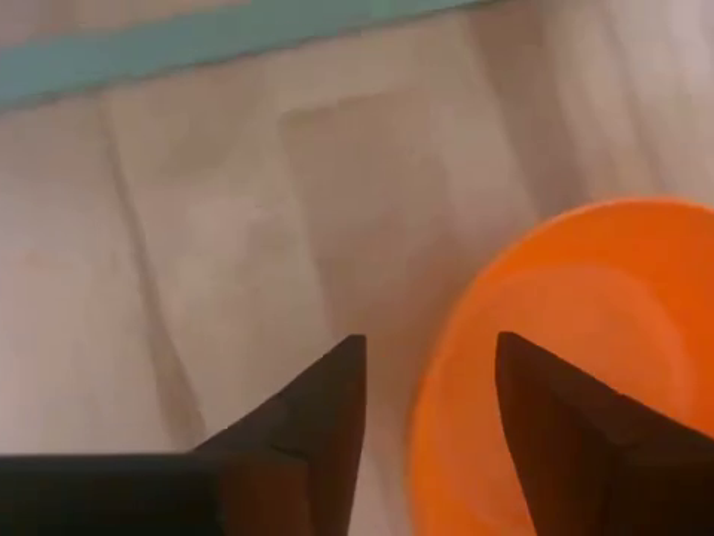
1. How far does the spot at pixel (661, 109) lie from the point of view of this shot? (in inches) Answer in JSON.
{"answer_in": 6.3}
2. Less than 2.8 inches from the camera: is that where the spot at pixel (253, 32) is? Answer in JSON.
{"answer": false}
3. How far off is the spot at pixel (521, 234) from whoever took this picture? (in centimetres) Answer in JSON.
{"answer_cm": 15.5}
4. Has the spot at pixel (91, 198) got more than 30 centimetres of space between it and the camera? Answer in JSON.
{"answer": false}
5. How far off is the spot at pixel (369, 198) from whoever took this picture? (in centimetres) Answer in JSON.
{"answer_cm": 15.1}
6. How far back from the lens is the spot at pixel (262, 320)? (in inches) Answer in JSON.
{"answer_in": 5.8}
